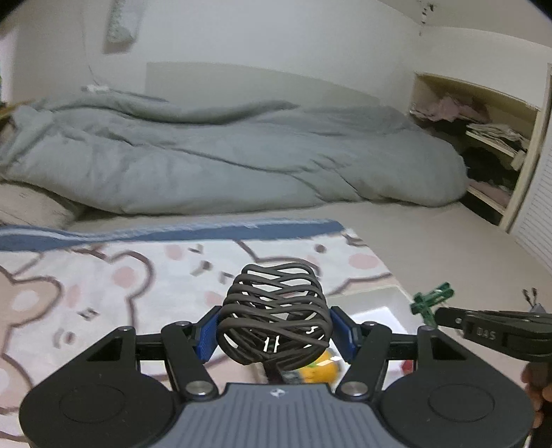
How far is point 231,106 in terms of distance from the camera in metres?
0.905

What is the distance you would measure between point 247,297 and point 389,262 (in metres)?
0.527

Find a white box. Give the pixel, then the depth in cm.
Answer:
[383, 303], 41.9 cm

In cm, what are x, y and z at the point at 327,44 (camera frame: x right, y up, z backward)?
(24.2, 87.2, -103.4)

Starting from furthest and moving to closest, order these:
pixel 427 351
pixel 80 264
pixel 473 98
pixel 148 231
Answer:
pixel 473 98 > pixel 148 231 > pixel 80 264 > pixel 427 351

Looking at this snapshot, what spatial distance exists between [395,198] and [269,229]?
21.47 inches

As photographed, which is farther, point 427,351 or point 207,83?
point 207,83

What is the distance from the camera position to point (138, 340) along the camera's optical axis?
0.083 meters

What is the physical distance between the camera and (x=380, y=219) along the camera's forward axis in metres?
0.769

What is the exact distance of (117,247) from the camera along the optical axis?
0.426m

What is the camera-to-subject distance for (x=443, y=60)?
3.319 ft

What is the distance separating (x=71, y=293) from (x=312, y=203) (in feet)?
2.112

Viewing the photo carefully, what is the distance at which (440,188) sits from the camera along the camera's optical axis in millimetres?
935

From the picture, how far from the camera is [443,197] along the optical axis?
0.942m

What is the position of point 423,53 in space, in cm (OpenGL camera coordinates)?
(85.2, 103.1, -112.3)

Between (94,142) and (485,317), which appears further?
(94,142)

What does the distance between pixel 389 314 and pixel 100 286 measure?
504 millimetres

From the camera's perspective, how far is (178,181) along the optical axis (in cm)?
61.2

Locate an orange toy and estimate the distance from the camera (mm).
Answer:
(318,370), 259 mm
